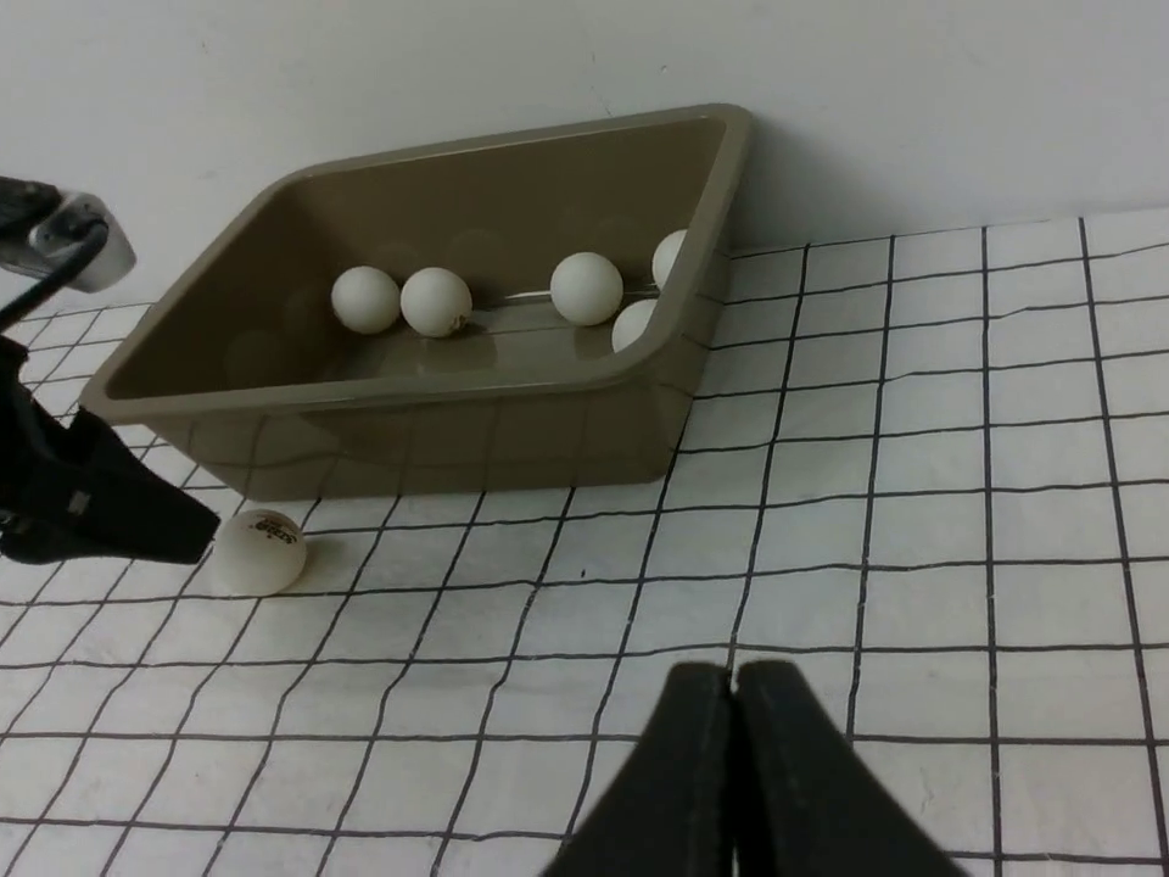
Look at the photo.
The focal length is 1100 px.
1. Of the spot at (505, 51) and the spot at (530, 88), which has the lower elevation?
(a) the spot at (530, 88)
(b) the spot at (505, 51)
a
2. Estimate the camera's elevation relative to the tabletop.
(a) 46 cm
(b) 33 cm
b
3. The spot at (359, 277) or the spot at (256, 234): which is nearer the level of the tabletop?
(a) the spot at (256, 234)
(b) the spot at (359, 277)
b
